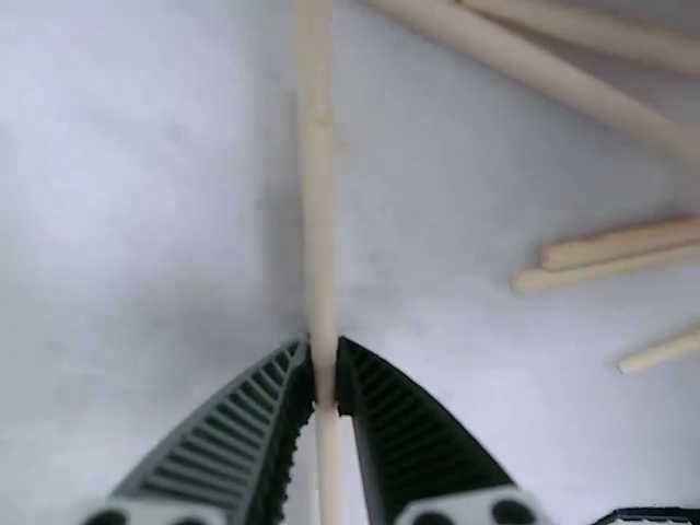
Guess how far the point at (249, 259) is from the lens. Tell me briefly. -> I'd say 11.0cm.
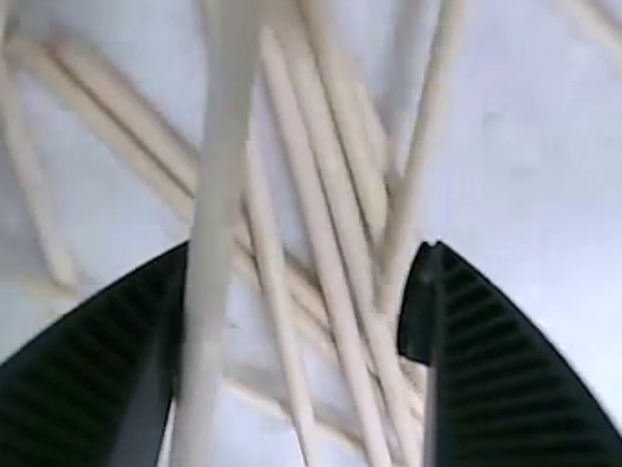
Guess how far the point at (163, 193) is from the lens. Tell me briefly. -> I'd say 17.6cm.
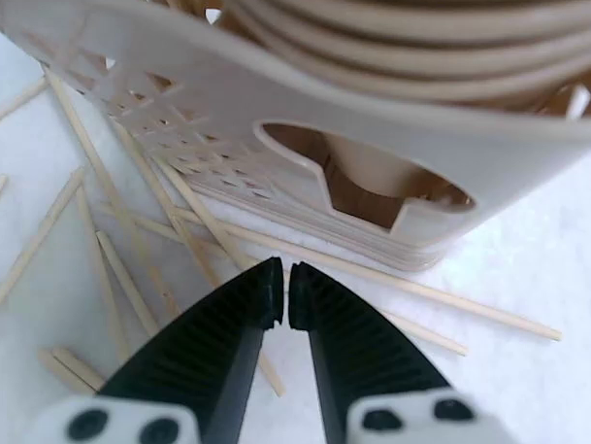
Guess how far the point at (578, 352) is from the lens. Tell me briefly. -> I'd say 19.2cm.
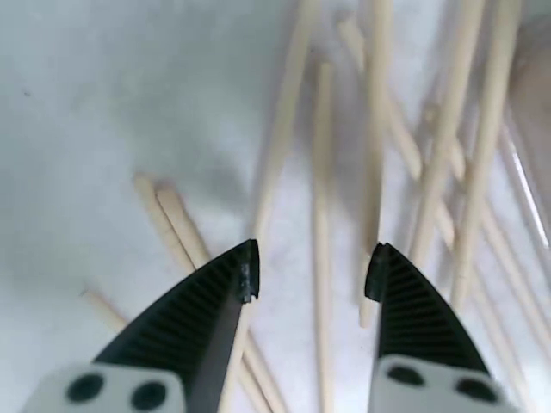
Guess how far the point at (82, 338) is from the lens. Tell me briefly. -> I'd say 15.9cm.
